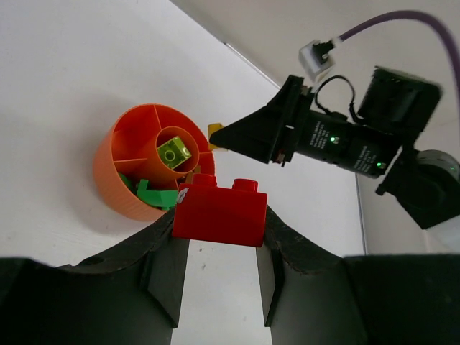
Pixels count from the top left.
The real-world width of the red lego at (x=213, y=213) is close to 20 millimeters.
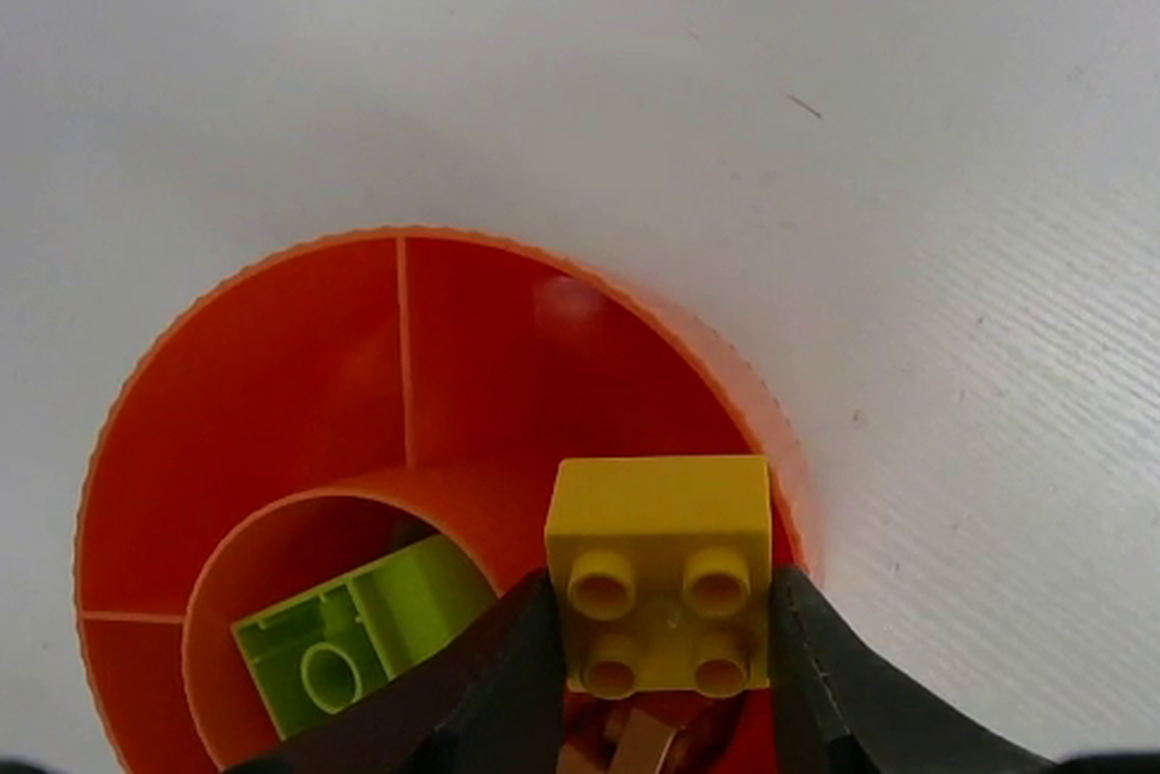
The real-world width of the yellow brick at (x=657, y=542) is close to 31 millimeters.
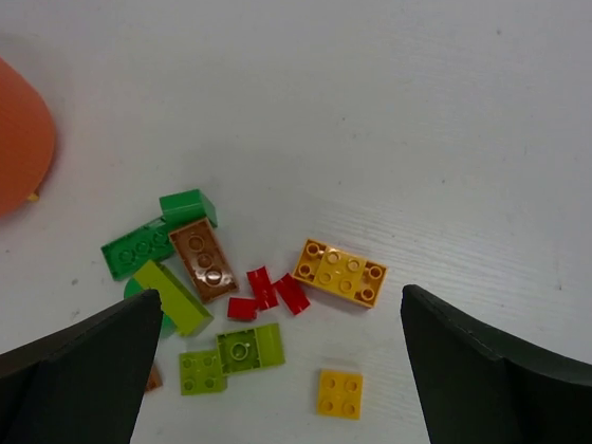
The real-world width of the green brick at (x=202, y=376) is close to 31 millimeters.
